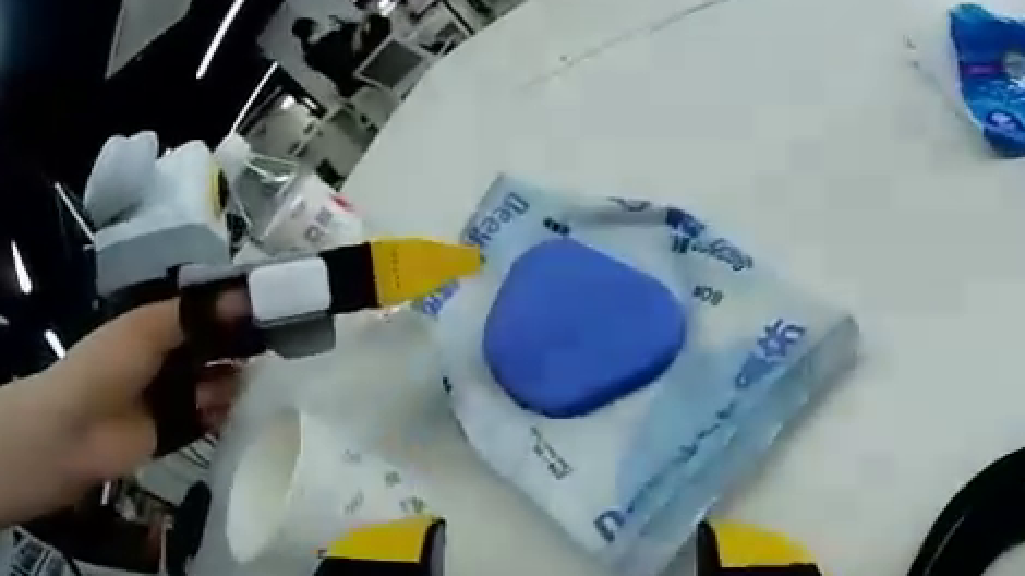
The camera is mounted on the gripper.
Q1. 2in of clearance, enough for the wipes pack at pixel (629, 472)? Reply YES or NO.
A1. NO

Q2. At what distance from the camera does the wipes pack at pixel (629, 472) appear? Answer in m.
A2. 0.139m

